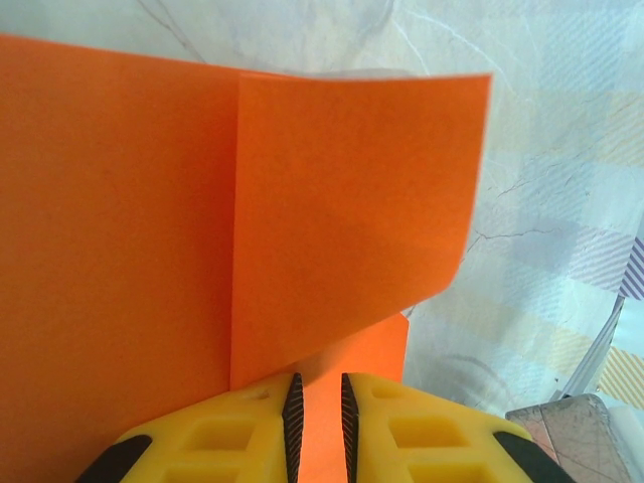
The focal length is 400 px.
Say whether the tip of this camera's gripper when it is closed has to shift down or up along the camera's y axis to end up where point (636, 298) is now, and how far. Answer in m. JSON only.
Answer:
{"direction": "down", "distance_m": 0.041}

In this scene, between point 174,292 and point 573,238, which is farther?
point 573,238

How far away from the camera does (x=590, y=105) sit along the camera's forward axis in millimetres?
193

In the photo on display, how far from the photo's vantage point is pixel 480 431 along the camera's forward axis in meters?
0.062

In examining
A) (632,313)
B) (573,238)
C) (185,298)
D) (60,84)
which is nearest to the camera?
(60,84)

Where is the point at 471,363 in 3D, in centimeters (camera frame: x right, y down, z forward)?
(7.0, 5.4, 17.7)

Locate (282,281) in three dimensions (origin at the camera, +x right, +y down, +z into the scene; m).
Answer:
(-0.007, 0.008, 0.082)

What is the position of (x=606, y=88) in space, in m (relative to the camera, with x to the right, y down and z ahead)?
(0.150, -0.080, 0.203)

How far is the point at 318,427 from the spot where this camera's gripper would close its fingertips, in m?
0.017

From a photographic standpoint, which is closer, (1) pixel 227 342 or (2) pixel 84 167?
(2) pixel 84 167

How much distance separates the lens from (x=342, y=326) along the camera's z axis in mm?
100

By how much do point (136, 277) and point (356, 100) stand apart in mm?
55

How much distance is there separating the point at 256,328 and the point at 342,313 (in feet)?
0.085

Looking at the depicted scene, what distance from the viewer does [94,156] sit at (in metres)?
0.051

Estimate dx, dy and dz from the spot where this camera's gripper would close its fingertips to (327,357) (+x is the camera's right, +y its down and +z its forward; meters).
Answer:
(0.002, -0.006, 0.007)

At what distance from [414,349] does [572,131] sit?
135mm

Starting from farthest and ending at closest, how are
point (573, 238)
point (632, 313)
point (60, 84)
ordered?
point (632, 313), point (573, 238), point (60, 84)

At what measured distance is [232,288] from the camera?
7.4cm

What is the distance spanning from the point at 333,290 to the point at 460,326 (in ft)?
0.277

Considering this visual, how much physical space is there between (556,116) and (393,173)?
112mm

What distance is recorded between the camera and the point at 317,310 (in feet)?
0.301

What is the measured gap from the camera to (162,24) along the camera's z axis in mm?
53

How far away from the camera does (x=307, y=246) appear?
8.4 cm

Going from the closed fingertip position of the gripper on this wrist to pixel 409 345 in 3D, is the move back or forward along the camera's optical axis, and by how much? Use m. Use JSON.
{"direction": "forward", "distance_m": 0.037}

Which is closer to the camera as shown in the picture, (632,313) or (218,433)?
(218,433)

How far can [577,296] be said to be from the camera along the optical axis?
0.302 meters
